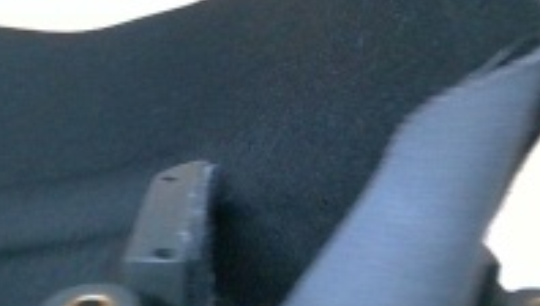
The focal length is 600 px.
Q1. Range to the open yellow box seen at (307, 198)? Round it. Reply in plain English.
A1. The camera can't see the open yellow box from here.

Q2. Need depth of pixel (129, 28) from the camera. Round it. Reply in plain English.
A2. I'd say 8 inches.

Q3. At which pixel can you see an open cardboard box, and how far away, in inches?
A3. I don't see any open cardboard box in this image.

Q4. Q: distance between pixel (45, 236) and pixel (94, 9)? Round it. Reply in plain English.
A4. The distance is about 4 inches.

